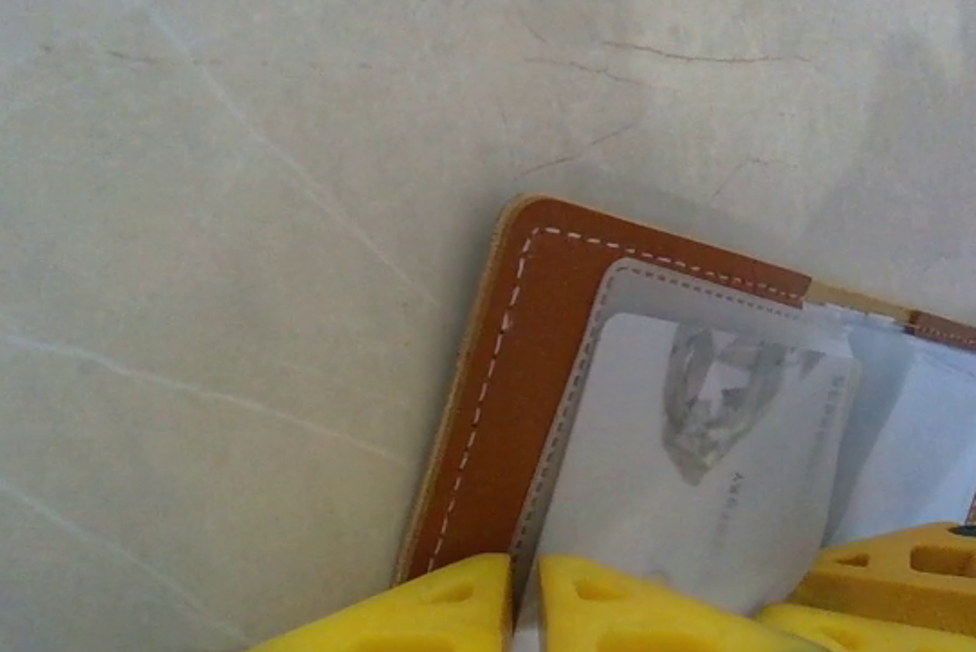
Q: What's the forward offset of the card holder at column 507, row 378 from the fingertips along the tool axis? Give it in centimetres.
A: 0.5
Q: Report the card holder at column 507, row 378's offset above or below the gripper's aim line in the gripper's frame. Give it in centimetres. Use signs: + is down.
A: -2.9
